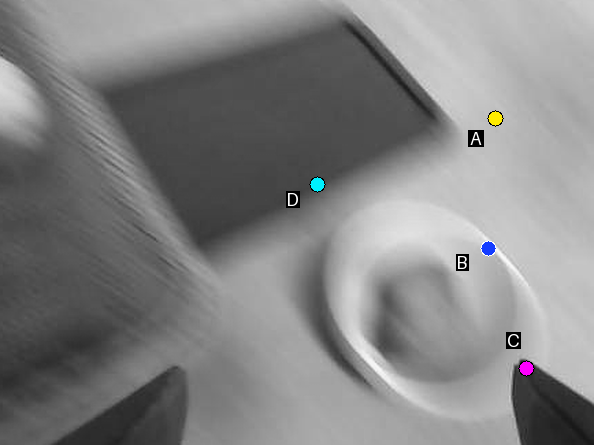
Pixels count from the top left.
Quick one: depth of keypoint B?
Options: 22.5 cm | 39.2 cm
39.2 cm
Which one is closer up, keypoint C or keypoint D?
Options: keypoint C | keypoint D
keypoint C
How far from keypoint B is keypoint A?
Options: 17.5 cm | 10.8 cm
17.5 cm
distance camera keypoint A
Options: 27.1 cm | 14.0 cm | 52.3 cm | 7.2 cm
52.3 cm
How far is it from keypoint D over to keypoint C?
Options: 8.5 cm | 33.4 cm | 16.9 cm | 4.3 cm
33.4 cm
